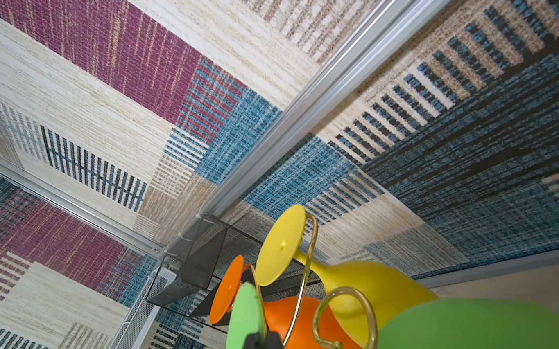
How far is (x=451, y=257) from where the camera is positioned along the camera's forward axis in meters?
0.478

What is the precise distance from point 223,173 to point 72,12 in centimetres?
28.0

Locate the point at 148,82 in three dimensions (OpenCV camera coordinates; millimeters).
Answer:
(-178, -116, 372)

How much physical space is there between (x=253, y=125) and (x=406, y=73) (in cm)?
19.3

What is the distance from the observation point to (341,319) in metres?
0.249

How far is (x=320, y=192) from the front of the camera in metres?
0.463

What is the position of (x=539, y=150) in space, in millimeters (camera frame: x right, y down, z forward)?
(280, -23, 322)

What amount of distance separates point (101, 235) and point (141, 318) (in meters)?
0.261

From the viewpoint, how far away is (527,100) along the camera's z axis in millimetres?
292

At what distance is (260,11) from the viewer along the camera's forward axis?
0.285m

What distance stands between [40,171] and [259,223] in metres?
0.566

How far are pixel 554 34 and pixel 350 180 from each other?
243 millimetres

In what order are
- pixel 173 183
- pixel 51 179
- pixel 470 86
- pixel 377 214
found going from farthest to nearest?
pixel 51 179, pixel 173 183, pixel 377 214, pixel 470 86

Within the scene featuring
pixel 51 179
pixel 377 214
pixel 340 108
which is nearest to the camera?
pixel 340 108

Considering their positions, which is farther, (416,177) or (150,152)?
(150,152)

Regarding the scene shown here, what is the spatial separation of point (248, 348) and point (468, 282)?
19.18 inches

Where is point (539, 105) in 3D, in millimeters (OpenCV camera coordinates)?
(253, -62, 293)

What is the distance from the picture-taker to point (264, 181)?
477 mm

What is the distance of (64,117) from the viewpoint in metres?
0.464

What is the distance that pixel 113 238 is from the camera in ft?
2.493

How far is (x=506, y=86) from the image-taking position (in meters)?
0.288

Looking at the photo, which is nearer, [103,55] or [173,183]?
[103,55]

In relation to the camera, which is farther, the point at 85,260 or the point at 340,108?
the point at 85,260
